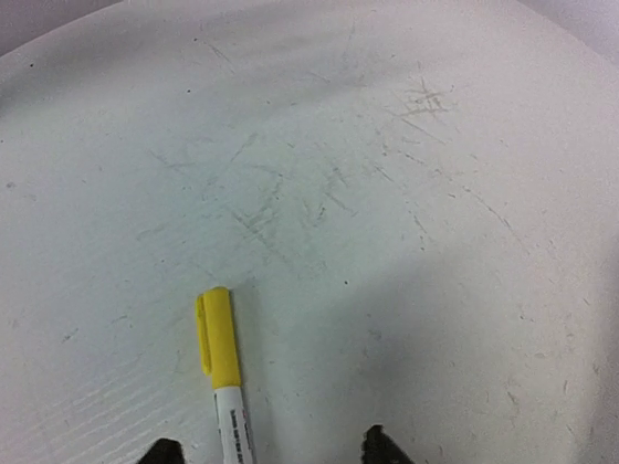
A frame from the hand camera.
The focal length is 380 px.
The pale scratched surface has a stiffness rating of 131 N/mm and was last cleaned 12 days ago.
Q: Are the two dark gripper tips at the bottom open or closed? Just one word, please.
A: Open
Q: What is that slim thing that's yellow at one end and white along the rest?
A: It's a marker pen.
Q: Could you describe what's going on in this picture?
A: A marker with a white body and a yellow cap lies on a pale, scuffed surface covered in scratches and small dark specks. Two dark gripper tips poke in at the bottom edge, one on either side of the marker's lower end. Soft shadows fall across the surface.
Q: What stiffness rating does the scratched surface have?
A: The scratched surface has a stiffness rating of 131 N/mm.
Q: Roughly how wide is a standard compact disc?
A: A standard compact disc is about 12 centimetres across.
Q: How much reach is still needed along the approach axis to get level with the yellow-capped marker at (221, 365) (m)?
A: 0.052
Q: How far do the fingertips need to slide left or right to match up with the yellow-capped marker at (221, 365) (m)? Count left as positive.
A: 0.022
